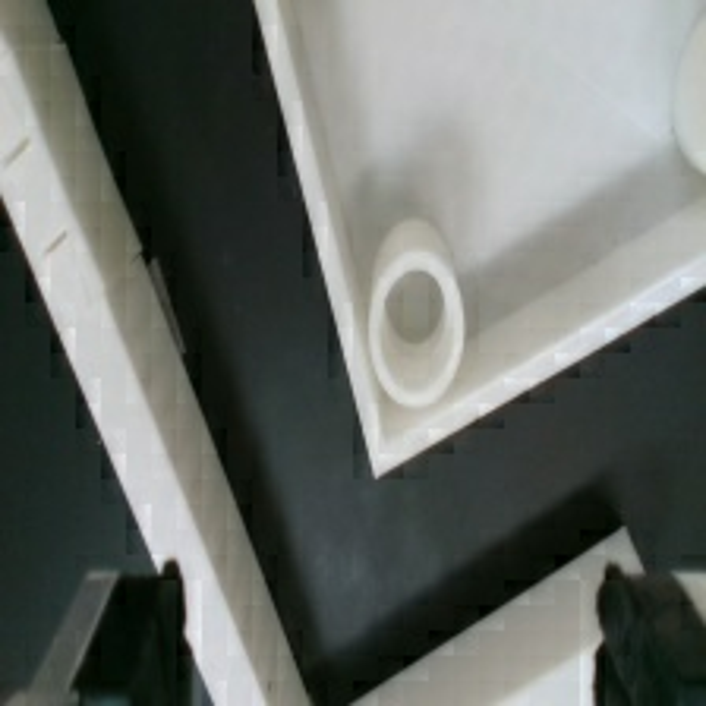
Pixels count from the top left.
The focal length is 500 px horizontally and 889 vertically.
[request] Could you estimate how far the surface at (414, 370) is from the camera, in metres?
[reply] 0.187 meters
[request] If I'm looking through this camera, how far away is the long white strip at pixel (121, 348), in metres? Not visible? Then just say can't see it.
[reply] 0.185 meters
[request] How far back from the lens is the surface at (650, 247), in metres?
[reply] 0.183 meters
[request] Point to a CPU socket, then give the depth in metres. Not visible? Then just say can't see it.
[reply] can't see it
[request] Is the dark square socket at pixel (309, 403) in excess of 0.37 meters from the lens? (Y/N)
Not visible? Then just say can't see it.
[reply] can't see it
